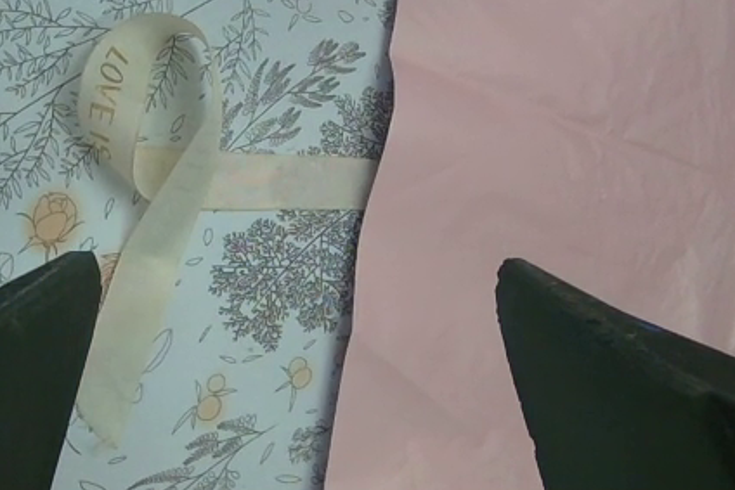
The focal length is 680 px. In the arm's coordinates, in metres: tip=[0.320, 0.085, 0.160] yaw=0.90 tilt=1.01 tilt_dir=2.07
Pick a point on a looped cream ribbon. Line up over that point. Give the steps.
Looped cream ribbon: pixel (182, 182)
Spot straight below the gripper: (110, 238)
Offset right in the image ≈ 0.025 m
Offset up in the image ≈ 0.022 m
Image right, in the arm's axes = (cos(yaw), sin(yaw)) = (cos(0.90), sin(0.90)) = (0.622, 0.783)
Image up, in the arm's axes = (-sin(yaw), cos(yaw)) = (-0.783, 0.622)
Move = offset right * image right + offset up * image up = 0.025 * (0.622, 0.783) + 0.022 * (-0.783, 0.622) = (-0.002, 0.033) m
New position = tip + move = (0.320, 0.085) + (-0.002, 0.033) = (0.318, 0.118) m
Length of the move = sqrt((-0.002)^2 + 0.033^2) = 0.033 m
Lined up before moving (within 0.02 m)? 0.033 >= 0.02, so no
